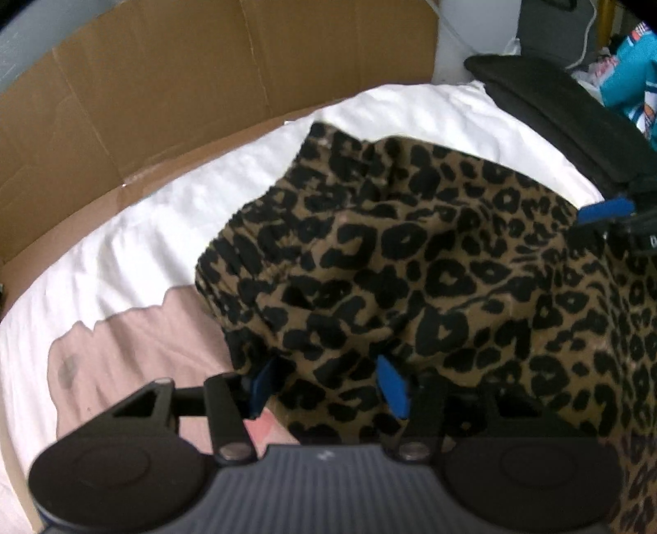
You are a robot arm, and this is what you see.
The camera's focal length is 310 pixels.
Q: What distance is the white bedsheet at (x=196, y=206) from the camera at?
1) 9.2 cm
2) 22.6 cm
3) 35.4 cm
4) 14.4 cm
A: 2
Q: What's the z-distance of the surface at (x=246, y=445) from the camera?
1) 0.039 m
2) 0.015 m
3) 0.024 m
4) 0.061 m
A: 4
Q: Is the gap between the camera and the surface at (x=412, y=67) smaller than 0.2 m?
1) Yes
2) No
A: 2
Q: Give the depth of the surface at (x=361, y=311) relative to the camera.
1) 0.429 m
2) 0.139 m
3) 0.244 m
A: 2
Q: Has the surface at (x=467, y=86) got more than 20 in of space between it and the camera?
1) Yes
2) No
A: 2
